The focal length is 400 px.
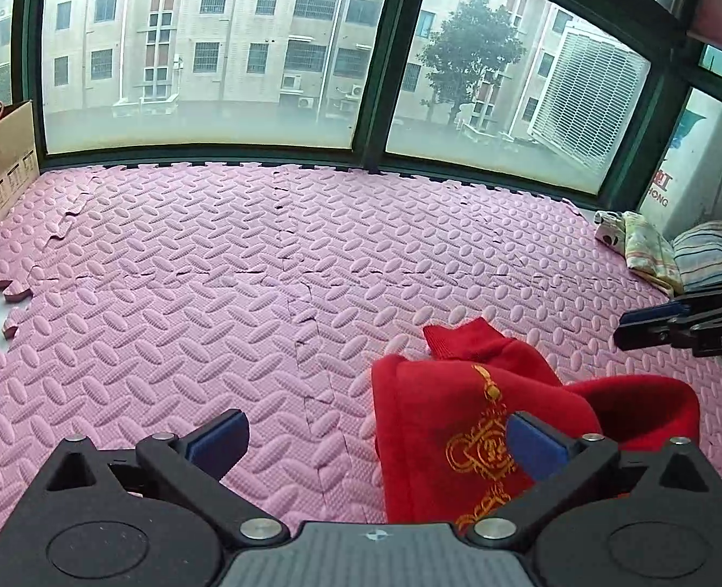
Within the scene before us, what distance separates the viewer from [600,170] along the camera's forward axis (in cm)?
80.8

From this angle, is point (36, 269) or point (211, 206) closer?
point (36, 269)

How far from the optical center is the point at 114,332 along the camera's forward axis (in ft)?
0.96

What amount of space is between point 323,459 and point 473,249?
1.156 feet

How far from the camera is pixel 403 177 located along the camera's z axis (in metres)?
0.67

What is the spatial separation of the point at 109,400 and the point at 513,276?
451 millimetres

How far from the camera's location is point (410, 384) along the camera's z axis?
214mm

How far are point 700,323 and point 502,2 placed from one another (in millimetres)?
625

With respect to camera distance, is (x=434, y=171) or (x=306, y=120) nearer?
(x=306, y=120)

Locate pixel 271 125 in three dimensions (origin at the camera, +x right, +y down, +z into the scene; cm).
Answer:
(-15.2, -28.2, 62.0)

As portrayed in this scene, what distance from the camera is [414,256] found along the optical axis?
46.2 centimetres

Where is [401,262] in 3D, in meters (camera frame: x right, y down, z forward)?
(0.045, -0.034, 0.447)

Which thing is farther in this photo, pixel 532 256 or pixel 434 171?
pixel 434 171

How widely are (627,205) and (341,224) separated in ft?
2.50

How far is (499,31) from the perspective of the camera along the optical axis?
0.57 meters

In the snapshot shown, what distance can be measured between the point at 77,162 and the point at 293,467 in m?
0.63

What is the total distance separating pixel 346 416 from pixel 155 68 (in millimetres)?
593

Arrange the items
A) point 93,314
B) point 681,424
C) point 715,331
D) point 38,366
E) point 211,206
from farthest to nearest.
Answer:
point 211,206 → point 93,314 → point 38,366 → point 681,424 → point 715,331

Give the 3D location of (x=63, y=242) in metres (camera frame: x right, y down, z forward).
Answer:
(-0.348, -0.064, 0.371)

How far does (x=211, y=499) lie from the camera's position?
0.213ft

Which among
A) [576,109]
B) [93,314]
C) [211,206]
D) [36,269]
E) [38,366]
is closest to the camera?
[38,366]

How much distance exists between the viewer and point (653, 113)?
66.0cm

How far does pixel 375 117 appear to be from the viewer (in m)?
0.61
